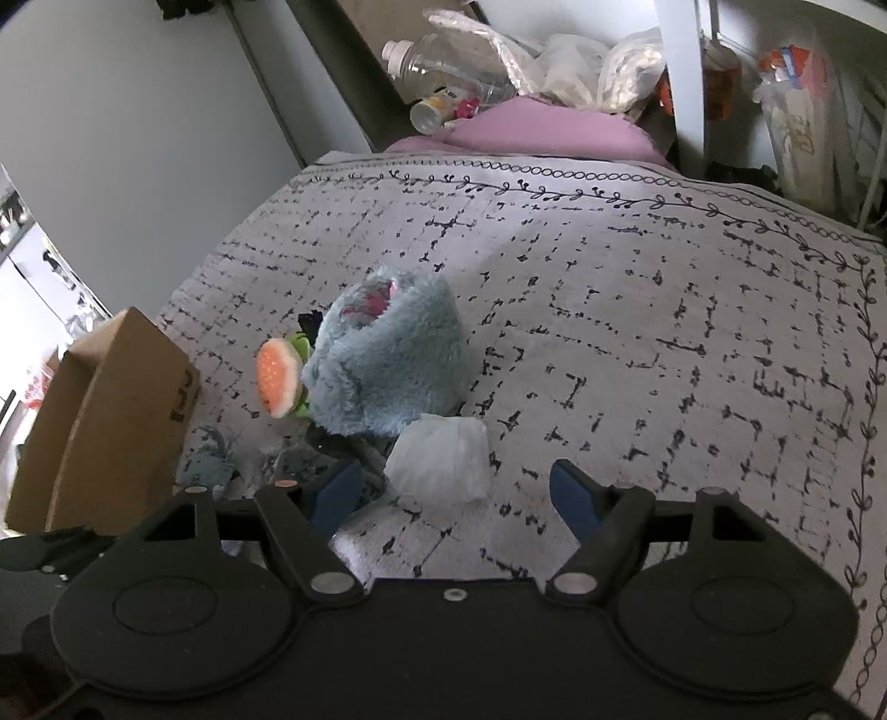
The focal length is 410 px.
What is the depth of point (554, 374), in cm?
22.4
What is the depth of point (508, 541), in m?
0.168
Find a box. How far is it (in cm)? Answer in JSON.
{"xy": [103, 448], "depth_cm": 20.7}
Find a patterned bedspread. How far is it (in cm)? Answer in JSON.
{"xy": [676, 336], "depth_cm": 21.8}
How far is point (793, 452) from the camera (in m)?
0.154
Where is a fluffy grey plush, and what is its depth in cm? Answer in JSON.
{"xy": [374, 373], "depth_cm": 19.8}
